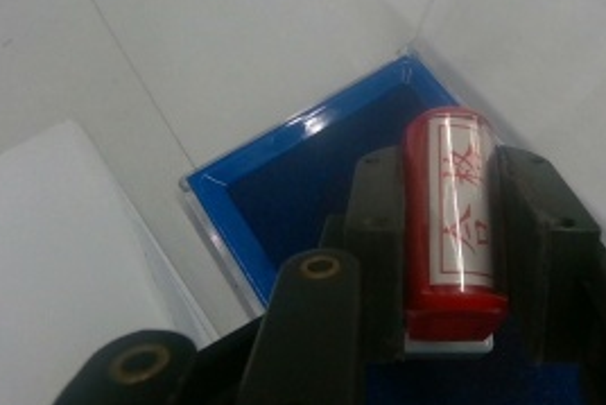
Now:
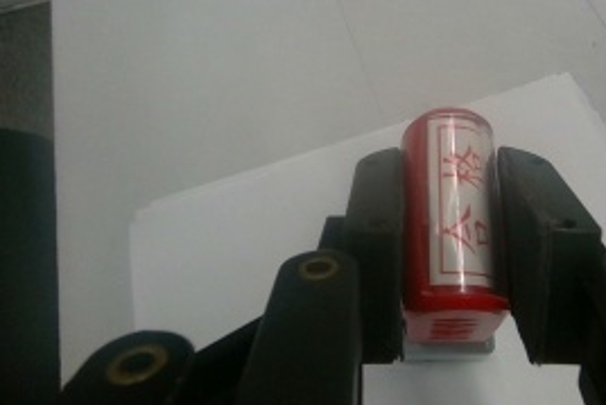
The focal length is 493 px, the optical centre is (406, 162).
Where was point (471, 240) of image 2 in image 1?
moved
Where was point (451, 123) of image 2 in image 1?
moved
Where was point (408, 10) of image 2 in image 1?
out of view
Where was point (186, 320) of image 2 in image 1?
out of view
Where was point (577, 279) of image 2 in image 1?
on the gripper
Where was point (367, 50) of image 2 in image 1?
out of view
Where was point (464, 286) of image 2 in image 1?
moved
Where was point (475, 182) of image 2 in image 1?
moved
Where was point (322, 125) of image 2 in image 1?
out of view
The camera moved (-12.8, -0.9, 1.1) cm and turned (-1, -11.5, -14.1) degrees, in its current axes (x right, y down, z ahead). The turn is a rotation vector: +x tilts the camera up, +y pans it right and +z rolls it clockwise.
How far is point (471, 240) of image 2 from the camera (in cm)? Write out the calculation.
Same point in image 1: it moved, so can't triangulate
Depth by eye ~ 8.7 cm
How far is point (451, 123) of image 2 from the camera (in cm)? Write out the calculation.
Same point in image 1: it moved, so can't triangulate
Depth by eye ~ 9.9 cm
